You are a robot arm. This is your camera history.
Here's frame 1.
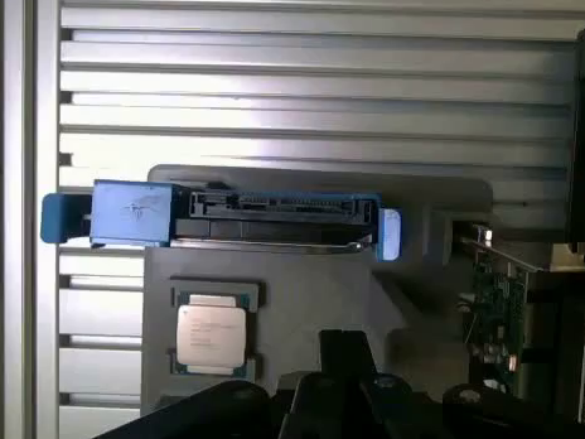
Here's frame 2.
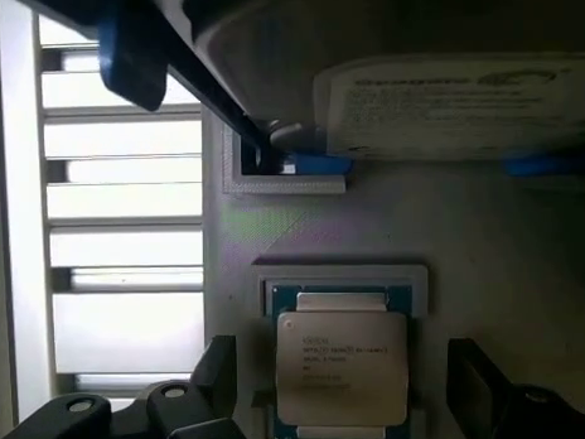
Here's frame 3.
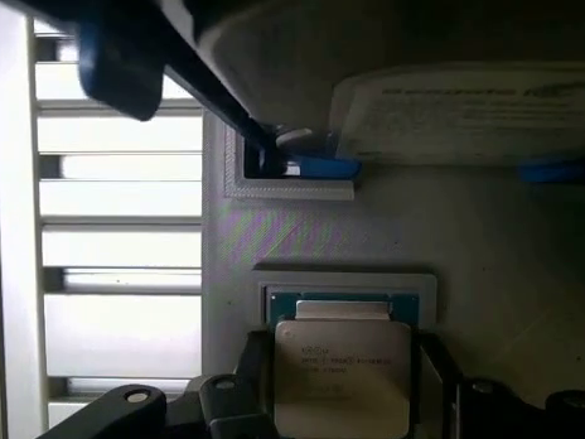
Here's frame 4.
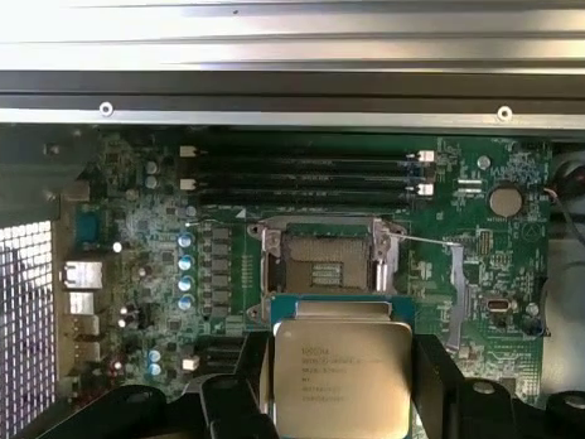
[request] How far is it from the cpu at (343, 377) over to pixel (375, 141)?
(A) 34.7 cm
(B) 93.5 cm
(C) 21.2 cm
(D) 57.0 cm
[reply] (C)
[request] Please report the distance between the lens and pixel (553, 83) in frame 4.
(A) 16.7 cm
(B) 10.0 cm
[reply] (A)
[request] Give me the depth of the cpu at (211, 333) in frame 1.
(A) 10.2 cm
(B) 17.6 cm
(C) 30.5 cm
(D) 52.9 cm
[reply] (C)
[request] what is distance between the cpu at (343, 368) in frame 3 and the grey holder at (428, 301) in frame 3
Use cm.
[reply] 3.3 cm
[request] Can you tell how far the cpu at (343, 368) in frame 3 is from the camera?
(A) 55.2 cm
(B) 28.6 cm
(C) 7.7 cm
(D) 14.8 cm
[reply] (D)
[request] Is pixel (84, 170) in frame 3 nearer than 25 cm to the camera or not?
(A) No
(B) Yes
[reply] (B)
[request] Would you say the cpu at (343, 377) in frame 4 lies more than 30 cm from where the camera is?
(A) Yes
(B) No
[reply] (B)
